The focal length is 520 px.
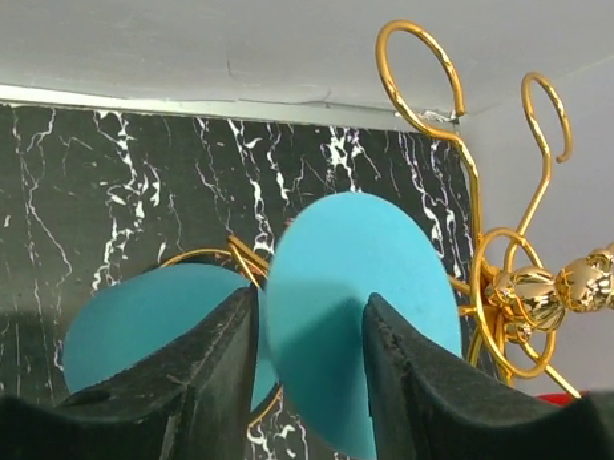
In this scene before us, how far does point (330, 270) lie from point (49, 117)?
351mm

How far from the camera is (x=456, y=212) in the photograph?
0.73m

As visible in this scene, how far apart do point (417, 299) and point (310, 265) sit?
0.04 metres

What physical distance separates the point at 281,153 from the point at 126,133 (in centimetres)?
16.4

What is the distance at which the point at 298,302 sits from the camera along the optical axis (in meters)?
0.13

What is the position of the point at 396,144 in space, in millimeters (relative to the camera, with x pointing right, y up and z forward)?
(117, 112, 680)

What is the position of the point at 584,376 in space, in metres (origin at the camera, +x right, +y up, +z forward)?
(0.375, -0.198, 0.691)

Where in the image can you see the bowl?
(138, 326)

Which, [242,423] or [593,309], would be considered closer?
[242,423]

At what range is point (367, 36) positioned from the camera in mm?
493

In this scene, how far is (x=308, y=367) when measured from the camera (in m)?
0.13

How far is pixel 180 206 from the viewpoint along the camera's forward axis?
0.46 metres

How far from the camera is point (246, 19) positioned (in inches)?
16.21

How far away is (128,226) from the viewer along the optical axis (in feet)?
1.40

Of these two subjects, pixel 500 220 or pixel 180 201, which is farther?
pixel 500 220

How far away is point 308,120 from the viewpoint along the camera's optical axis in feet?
1.93

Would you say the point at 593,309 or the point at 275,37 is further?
the point at 275,37

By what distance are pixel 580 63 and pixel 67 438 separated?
2.534 feet
